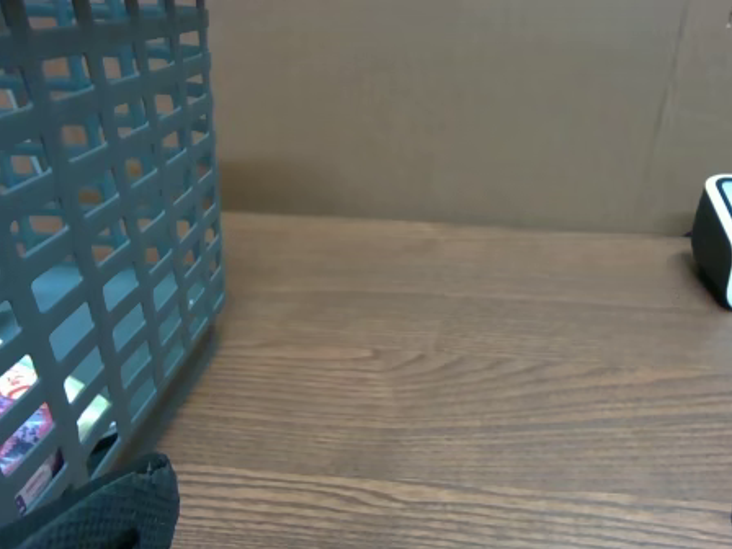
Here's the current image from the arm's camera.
1. How far do the fingertips need to slide left or right to match up with the basket at pixel (72, 178)? No need to be exact.
left by 5 in
2. Along the gripper's pointing direction, how far is the fingertip plane from the basket at pixel (72, 178)? No need to be exact.
roughly 5 in
3. In the gripper's camera frame: up or down to point at the basket at pixel (72, 178)?
up
